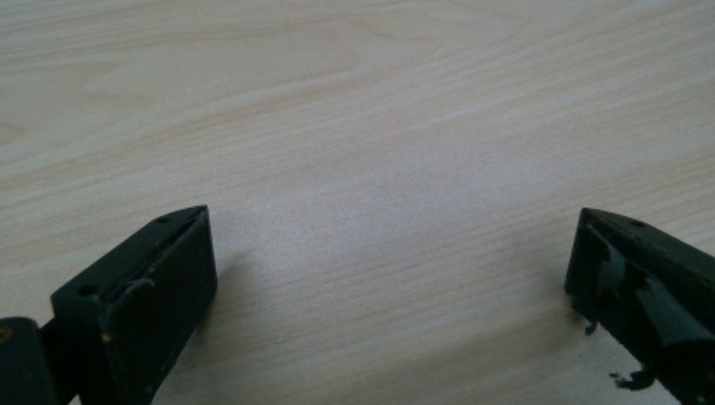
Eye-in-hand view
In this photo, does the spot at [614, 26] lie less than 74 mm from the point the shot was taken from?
No.
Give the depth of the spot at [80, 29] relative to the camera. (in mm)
It's 145 mm away.
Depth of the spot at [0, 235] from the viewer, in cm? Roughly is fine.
It's roughly 11 cm from the lens.
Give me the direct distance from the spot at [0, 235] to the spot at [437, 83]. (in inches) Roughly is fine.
Best guess: 6 in.
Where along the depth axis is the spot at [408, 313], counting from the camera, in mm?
Approximately 98 mm.
